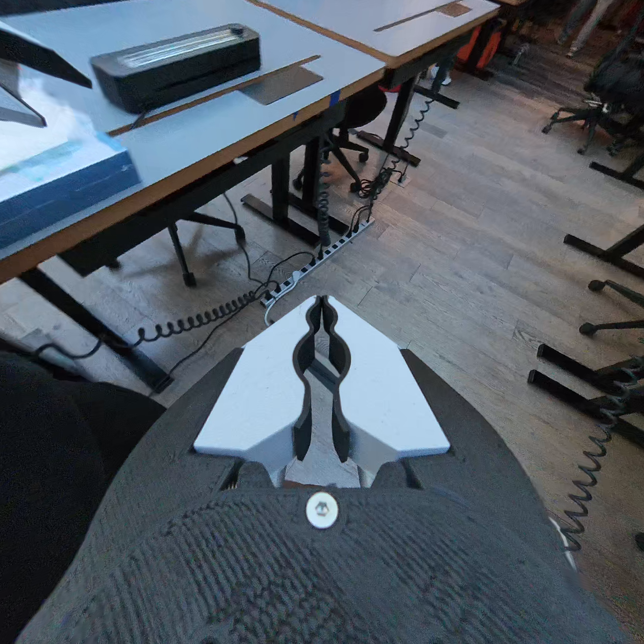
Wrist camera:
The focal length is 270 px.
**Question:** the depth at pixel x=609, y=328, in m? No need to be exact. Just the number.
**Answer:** 1.40

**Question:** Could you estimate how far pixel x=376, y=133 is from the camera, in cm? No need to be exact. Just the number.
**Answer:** 230

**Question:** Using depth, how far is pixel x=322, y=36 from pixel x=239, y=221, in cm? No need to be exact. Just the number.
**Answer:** 91

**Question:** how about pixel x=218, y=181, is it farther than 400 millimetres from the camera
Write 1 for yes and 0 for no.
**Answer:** 1

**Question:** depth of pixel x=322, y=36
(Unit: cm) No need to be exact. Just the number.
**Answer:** 92

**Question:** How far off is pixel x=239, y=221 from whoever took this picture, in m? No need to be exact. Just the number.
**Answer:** 1.59

